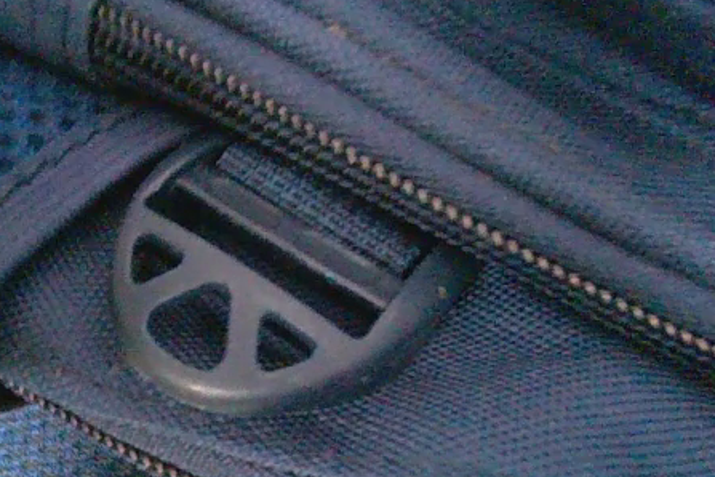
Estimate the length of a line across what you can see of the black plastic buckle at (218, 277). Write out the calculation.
Actual size: about 3.2 cm
Edges: (120, 230), (401, 364)
Apparent size = sqrt((401 - 120)^2 + (364 - 230)^2) = 311 px
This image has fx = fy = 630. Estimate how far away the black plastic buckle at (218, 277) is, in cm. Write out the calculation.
Depth = focal length * actual size / apparent size = 630 * 3.2 / 311 = 6.5 cm
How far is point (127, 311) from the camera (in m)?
0.06
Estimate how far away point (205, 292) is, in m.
0.07
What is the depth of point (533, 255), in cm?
6.7
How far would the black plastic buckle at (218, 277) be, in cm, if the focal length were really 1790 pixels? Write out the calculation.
Depth = focal length * actual size / apparent size = 1790 * 3.2 / 311 = 18.4 cm
